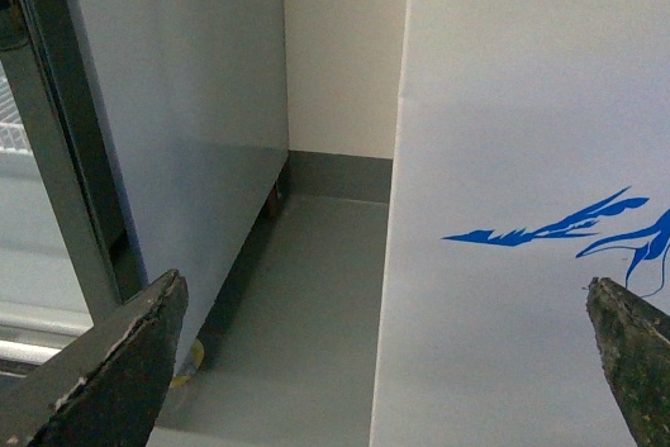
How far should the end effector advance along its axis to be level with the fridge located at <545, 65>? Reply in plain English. The fridge located at <545, 65> is 14.2 centimeters ahead.
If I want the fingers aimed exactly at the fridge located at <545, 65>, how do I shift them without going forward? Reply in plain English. 8.1 centimeters to the right and 0.4 centimeters up in the gripper frame.
